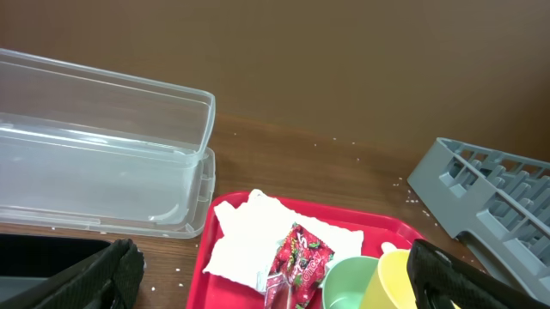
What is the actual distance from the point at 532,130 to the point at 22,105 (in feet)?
3.494

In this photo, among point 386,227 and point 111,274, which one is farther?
point 386,227

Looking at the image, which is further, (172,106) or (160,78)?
(160,78)

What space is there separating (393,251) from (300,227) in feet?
0.354

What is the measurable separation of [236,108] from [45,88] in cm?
32.8

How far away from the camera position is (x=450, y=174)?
46.6cm

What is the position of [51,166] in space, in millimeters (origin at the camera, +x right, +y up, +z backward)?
(-264, -13, -326)

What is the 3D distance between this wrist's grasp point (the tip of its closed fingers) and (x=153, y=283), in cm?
20.8

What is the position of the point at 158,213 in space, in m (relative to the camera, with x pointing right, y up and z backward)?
(-0.130, -0.065, -0.309)

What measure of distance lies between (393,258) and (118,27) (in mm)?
577

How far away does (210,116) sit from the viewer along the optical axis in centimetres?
35.5

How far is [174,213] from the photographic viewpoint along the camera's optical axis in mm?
317

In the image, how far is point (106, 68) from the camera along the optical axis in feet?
1.791

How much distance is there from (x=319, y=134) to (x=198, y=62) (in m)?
0.301

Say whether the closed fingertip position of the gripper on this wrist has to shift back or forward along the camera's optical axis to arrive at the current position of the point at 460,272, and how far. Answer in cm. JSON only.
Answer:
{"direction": "back", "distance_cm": 2.6}

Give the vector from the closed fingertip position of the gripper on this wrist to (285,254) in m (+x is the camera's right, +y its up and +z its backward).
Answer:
(0.011, -0.068, -0.190)

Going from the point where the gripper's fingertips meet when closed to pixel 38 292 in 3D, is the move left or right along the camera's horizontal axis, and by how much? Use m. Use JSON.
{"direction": "left", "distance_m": 0.050}

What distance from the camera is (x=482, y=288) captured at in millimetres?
62

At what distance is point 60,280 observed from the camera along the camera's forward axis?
65mm

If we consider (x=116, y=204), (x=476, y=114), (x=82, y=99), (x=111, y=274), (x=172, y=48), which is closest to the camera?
(x=111, y=274)

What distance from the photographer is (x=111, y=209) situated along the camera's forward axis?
0.294 meters

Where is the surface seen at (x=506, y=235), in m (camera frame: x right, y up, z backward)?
(0.298, -0.104, -0.356)

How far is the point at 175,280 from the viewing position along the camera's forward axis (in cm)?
26.0

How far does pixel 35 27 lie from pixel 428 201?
30.25 inches

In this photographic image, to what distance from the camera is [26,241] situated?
0.216 metres

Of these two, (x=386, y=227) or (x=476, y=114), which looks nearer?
(x=386, y=227)

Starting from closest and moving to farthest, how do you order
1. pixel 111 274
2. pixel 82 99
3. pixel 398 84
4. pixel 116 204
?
pixel 111 274 → pixel 116 204 → pixel 82 99 → pixel 398 84
